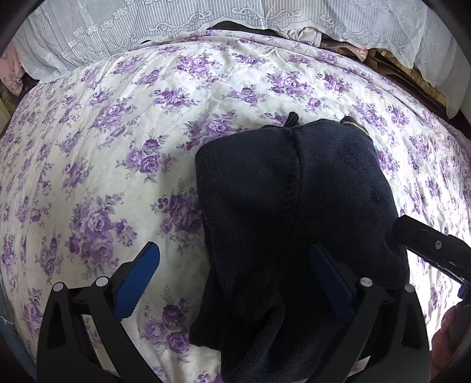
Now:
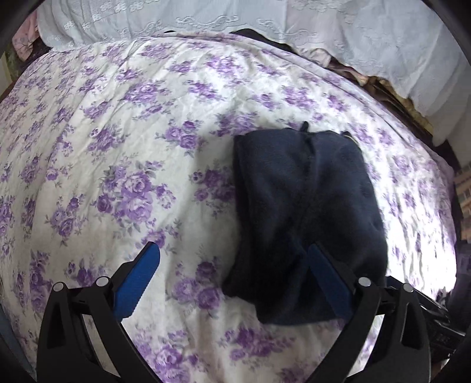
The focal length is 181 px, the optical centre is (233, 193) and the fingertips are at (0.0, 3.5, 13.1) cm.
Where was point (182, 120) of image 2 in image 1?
[143, 140]
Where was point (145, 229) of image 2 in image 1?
[109, 270]
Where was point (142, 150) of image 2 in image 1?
[103, 183]
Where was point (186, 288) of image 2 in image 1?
[155, 330]
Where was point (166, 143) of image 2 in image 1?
[126, 171]
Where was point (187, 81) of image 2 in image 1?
[154, 92]
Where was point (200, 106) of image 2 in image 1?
[166, 118]
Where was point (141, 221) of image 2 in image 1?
[104, 262]
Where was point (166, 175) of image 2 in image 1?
[126, 209]
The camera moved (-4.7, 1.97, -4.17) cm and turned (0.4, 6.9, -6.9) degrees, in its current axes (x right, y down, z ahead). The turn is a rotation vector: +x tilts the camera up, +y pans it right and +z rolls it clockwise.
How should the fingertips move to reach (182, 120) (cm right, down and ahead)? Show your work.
In image 1: (143, 140)
Lens distortion: too large to triangulate
Depth ≈ 20.4 cm
Right of the camera ≈ -6.3 cm
Down from the camera ≈ -8.9 cm
Offset = (right, down, depth) - fingertips = (-6.3, -8.9, 20.4) - (0.0, 3.5, 13.1) = (-6.3, -12.4, 7.3) cm
Between the fingers? no
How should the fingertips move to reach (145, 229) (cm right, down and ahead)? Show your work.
In image 1: (109, 270)
Lens distortion: too large to triangulate
Depth ≈ 14.3 cm
Right of the camera ≈ -7.6 cm
Down from the camera ≈ 3.2 cm
Offset = (right, down, depth) - fingertips = (-7.6, 3.2, 14.3) - (0.0, 3.5, 13.1) = (-7.6, -0.3, 1.2) cm
Between the fingers? no
